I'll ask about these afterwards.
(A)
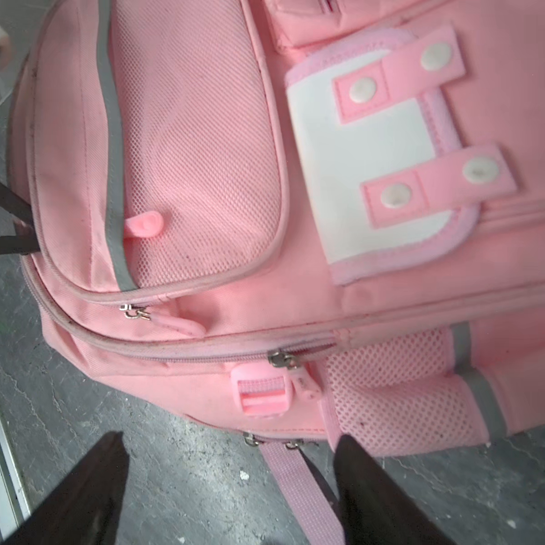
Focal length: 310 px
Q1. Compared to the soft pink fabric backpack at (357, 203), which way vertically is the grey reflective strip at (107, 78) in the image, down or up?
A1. up

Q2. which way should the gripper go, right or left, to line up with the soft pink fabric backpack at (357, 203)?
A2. right

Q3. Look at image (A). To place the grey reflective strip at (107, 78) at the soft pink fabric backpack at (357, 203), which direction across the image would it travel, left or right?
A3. right

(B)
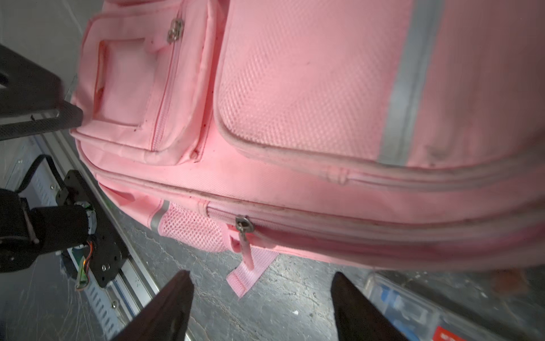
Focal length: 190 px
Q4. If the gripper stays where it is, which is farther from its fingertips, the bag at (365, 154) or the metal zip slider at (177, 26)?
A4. metal zip slider

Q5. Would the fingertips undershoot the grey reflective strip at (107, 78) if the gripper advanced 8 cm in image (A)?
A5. yes

